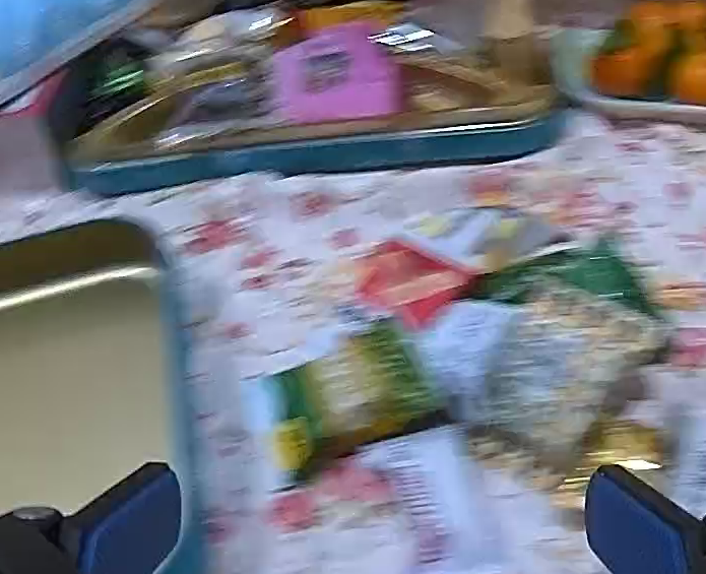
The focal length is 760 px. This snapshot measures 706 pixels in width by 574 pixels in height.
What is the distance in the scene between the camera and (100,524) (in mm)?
97

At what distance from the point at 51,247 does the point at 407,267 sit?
0.581ft

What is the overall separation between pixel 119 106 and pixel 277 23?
116 mm

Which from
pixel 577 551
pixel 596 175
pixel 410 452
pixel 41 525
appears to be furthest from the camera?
pixel 596 175

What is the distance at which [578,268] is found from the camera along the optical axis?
28.6 cm

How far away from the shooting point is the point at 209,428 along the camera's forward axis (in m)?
0.295

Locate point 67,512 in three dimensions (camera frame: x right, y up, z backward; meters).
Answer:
(-0.111, -0.087, -0.270)

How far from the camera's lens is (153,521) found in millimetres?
111

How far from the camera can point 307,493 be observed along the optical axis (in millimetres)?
266

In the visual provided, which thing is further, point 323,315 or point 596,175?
point 596,175

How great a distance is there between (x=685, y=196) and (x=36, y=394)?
327mm

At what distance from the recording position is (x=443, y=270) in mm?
317

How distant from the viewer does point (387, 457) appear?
10.35 inches

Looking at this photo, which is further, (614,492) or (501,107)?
(501,107)

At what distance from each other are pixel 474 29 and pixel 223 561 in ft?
1.138

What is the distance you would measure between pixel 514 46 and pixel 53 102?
276 millimetres

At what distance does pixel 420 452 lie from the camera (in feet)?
0.852

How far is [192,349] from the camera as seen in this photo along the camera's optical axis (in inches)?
12.98

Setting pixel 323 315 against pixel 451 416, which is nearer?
pixel 451 416

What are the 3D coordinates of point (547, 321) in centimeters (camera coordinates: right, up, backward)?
(6.9, -1.2, -26.4)

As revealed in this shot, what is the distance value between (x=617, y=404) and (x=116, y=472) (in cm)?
19.2

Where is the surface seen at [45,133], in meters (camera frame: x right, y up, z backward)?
(-0.185, 0.092, -0.423)

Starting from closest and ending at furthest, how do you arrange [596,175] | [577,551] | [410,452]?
[577,551] < [410,452] < [596,175]
